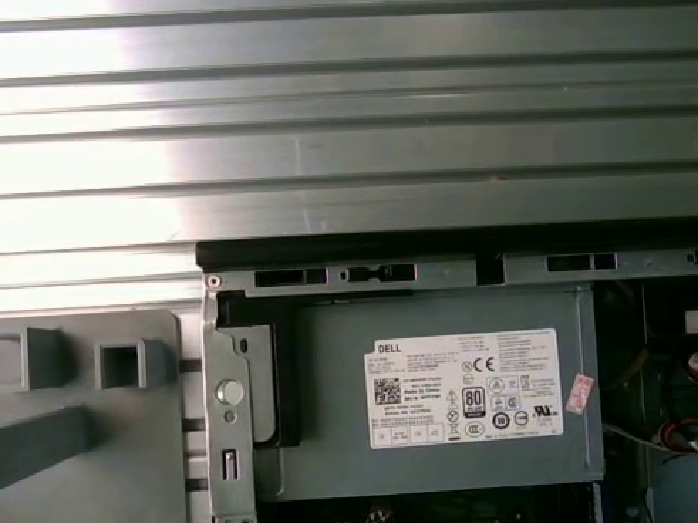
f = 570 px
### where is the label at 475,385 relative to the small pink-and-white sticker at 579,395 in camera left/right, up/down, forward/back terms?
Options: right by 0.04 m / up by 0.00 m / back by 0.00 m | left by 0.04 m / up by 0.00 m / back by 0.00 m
left by 0.04 m / up by 0.00 m / back by 0.00 m

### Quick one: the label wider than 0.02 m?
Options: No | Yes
Yes

